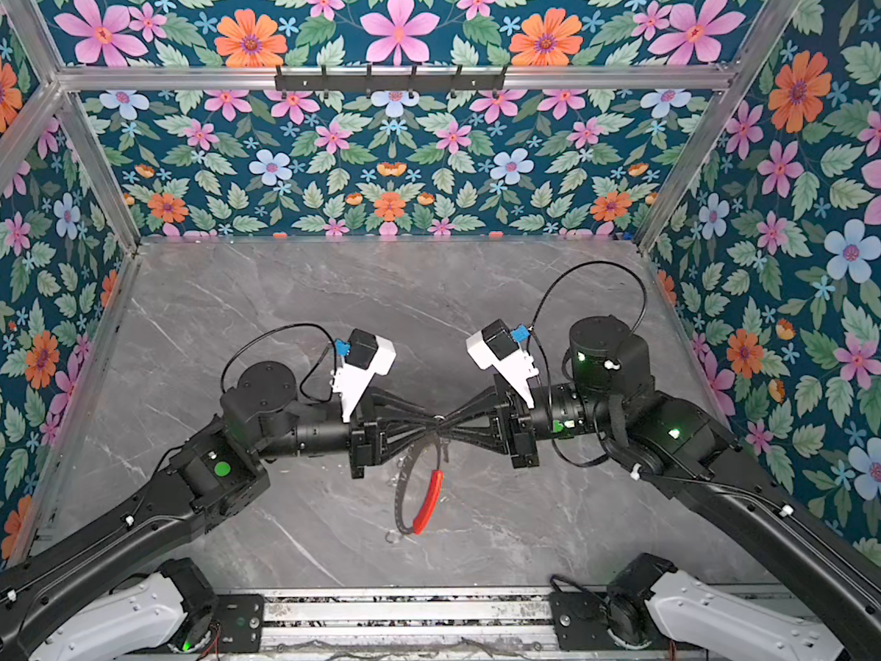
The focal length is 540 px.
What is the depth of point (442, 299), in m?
1.13
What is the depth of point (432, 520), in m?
0.59
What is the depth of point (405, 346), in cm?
105.2
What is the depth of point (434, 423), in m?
0.59
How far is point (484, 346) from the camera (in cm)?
56.3
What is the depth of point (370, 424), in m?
0.55
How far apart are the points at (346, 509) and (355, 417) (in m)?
0.38
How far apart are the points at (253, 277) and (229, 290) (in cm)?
5.7
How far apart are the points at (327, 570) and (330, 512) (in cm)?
8.4
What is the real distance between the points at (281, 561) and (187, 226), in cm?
75.5
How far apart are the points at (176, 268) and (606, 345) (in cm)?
93.2
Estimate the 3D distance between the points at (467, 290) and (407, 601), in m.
0.60
